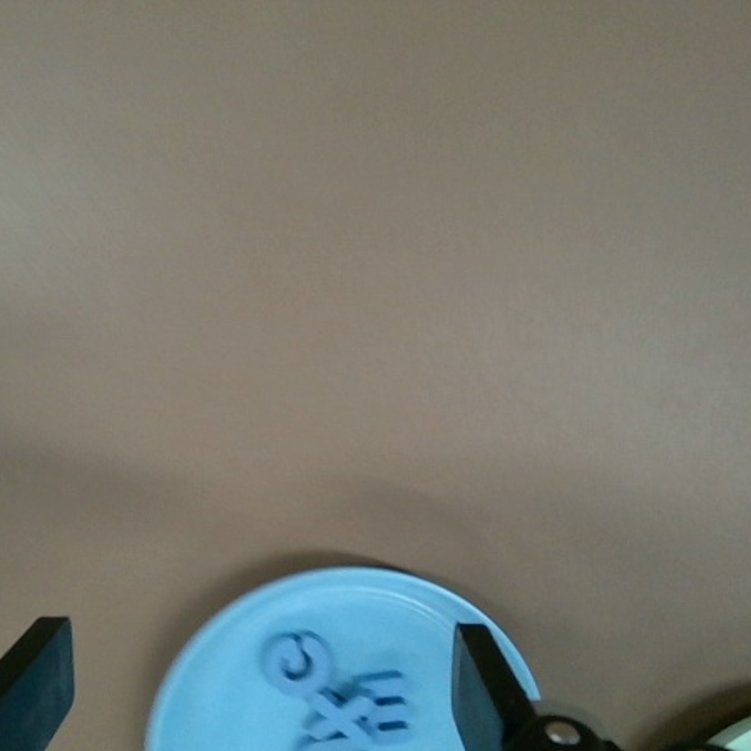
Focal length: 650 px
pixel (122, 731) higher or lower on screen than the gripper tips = lower
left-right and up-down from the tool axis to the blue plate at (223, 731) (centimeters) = 3 left / 12 down
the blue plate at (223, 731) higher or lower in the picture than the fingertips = lower
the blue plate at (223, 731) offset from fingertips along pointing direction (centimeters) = 16
